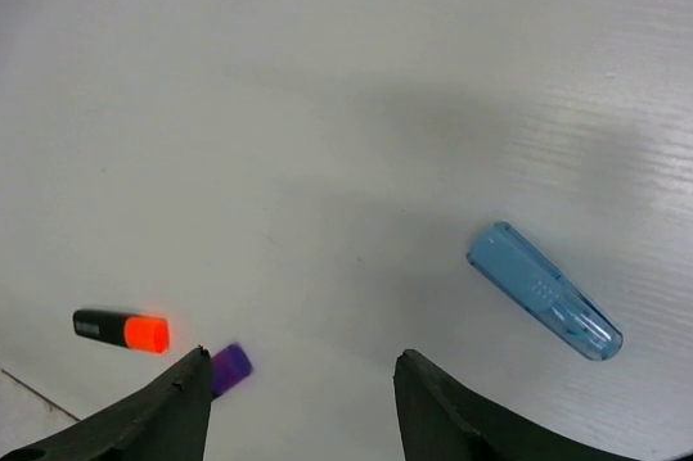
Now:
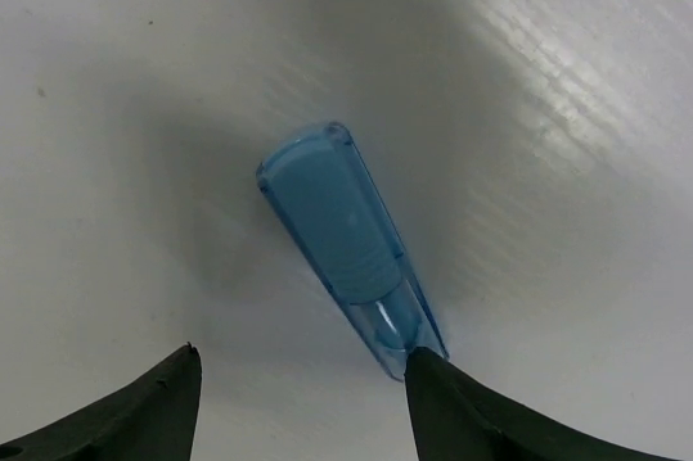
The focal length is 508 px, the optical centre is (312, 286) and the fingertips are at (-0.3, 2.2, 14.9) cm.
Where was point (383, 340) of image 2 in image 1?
[570, 331]
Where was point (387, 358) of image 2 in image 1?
[576, 344]
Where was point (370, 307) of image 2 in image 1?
[551, 312]
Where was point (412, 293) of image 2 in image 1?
[575, 297]
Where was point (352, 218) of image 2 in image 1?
[522, 264]
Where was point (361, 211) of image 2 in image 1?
[525, 259]
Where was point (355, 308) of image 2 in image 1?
[543, 314]
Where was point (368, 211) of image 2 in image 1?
[530, 259]
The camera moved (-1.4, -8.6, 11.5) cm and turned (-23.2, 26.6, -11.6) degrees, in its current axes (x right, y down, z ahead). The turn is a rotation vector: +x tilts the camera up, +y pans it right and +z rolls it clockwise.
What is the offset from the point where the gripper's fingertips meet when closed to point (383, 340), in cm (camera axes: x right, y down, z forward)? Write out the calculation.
Match in image 1: (570, 331)
Lens distortion: small
Corrected for the turn = (570, 331) rotated by (23.2, -26.6, 11.6) degrees = (325, 149)
Disparity in y = 149 - 340 = -191 px
Pixels from centre = 149 - 286 = -137 px
Depth = (focal length × move down - pixels from centre × move ahead) / disparity = (508 × (-8.6) - (-137) × 11.5) / (-191) = (-4368.8 - (-1575.5)) / (-191) = -2793.3 / (-191) = 14.6 cm
Right of the camera = (x - centre x) × depth / focal length = (383 - 312) × 14.6 / 508 = 2.0 cm
Down from the camera = (y - centre y) × depth / focal length = (340 - 286) × 14.6 / 508 = 1.6 cm
From the fingertips = (right, down, depth) - fingertips = (2.0, 1.6, 14.6) - (-0.3, 2.2, 14.9) = (2.3, -0.6, -0.3) cm
Between the fingers? maybe
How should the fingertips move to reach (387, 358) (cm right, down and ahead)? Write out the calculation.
Match in image 1: (576, 344)
Lens distortion: small
Corrected for the turn = (576, 344) rotated by (23.2, -26.6, 11.6) degrees = (326, 162)
Disparity in y = 162 - 358 = -196 px
Pixels from centre = 162 - 286 = -124 px
Depth = (focal length × move down - pixels from centre × move ahead) / disparity = (508 × (-8.6) - (-124) × 11.5) / (-196) = (-4368.8 - (-1426)) / (-196) = -2942.8 / (-196) = 15.0 cm
Right of the camera = (x - centre x) × depth / focal length = (387 - 312) × 15.0 / 508 = 2.2 cm
Down from the camera = (y - centre y) × depth / focal length = (358 - 286) × 15.0 / 508 = 2.1 cm
From the fingertips = (right, down, depth) - fingertips = (2.2, 2.1, 15.0) - (-0.3, 2.2, 14.9) = (2.5, -0.1, 0.1) cm
Between the fingers? maybe
